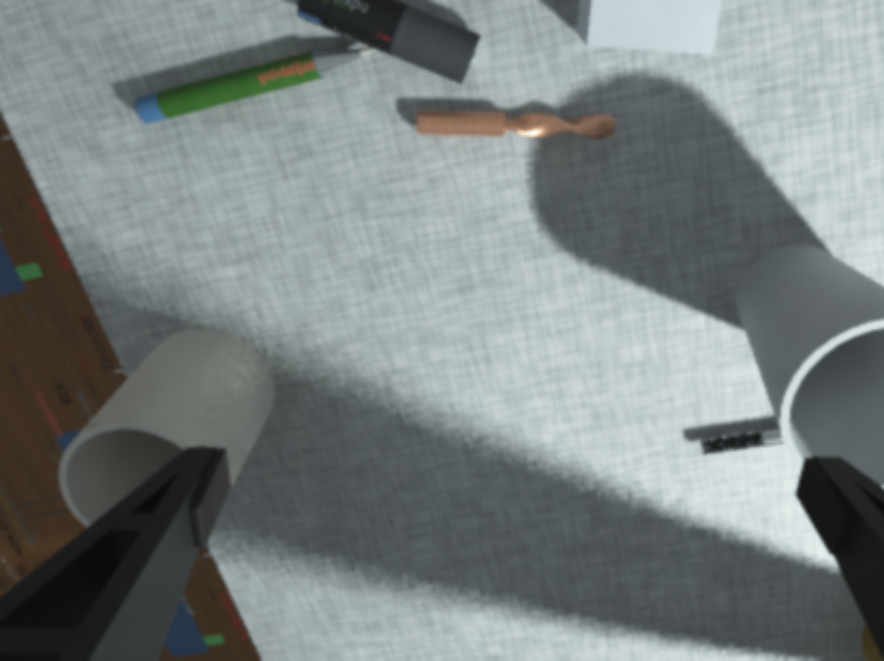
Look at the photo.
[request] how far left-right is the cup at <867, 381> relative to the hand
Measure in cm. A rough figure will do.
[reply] 16 to the right
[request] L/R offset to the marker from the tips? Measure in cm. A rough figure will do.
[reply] 10 to the left
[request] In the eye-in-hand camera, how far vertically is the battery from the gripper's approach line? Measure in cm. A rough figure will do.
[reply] 5 up
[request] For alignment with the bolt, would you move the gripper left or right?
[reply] right
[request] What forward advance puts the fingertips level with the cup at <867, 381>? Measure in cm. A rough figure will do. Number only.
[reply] 17
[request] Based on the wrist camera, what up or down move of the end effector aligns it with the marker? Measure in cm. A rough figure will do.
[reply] 2 up
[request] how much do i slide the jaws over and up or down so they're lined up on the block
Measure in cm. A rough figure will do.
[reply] 6 to the right, then 6 up
